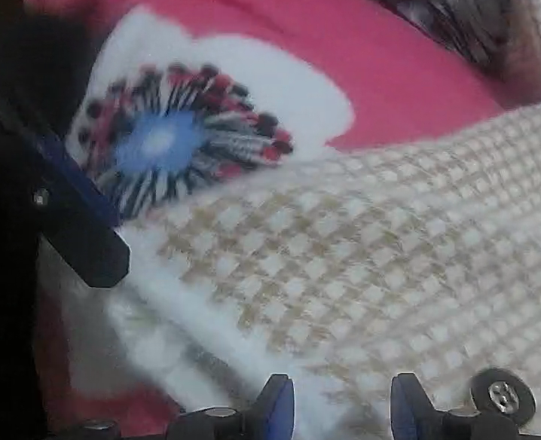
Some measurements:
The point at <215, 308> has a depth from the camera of 18.8 centimetres.
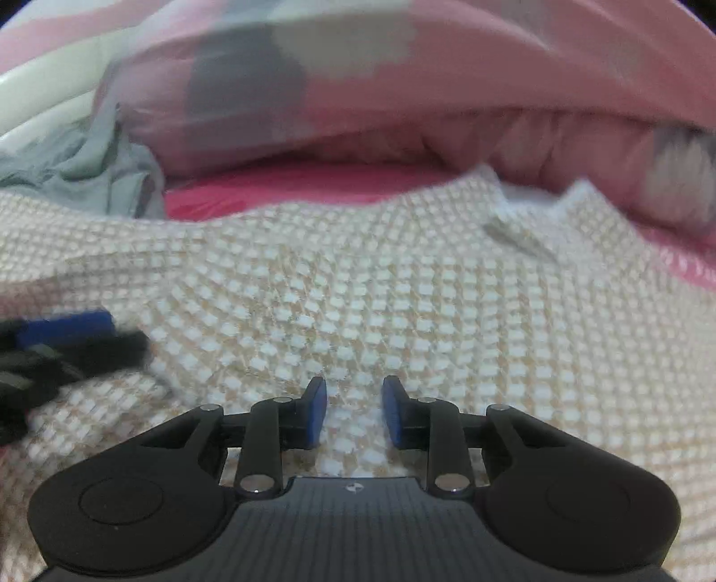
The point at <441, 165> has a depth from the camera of 36.0 centimetres.
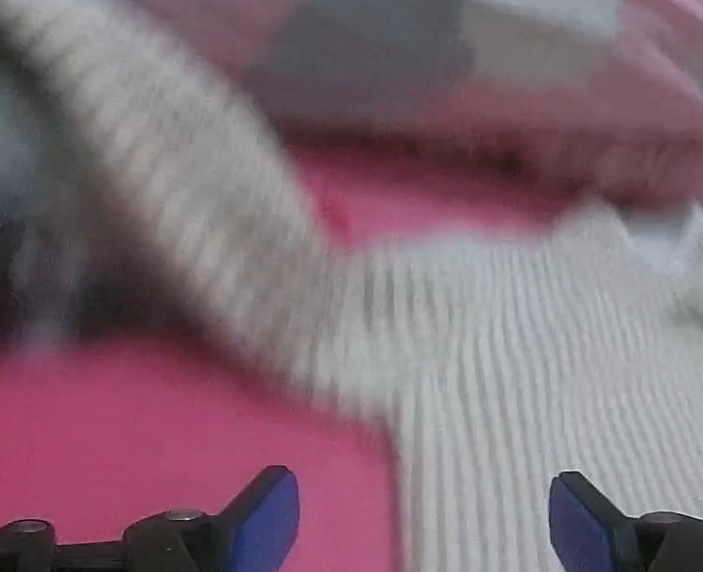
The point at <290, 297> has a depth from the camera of 32.2 centimetres.
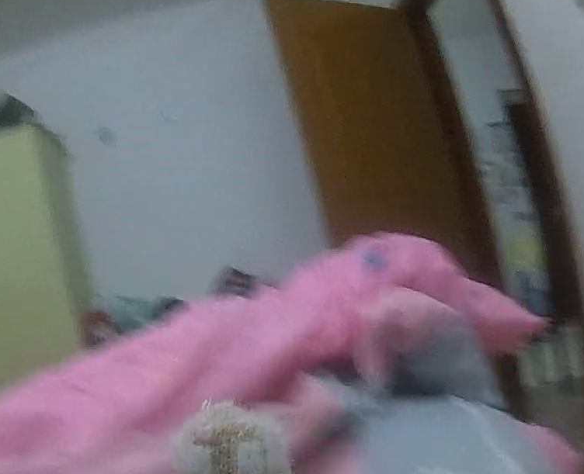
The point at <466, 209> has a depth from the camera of 250.0 centimetres.
